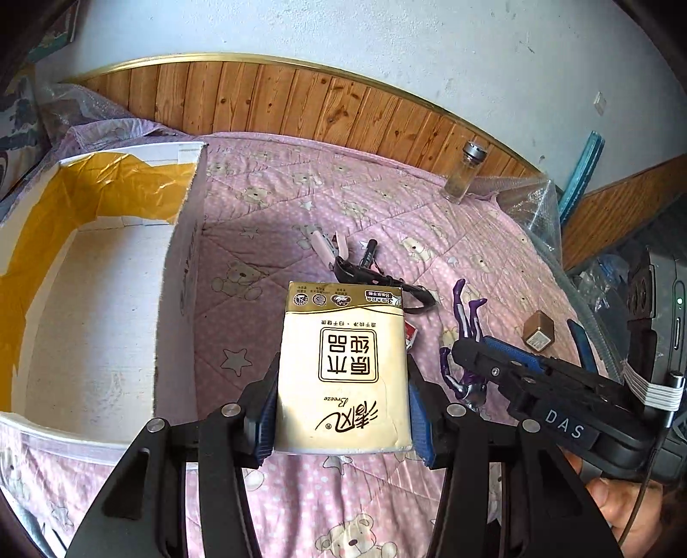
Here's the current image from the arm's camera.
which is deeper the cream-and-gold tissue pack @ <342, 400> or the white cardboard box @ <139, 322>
the white cardboard box
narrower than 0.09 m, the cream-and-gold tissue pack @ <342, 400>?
yes
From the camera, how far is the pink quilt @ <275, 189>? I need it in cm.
approximately 43.2 cm
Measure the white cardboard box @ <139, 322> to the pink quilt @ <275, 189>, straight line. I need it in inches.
approximately 12.7 in
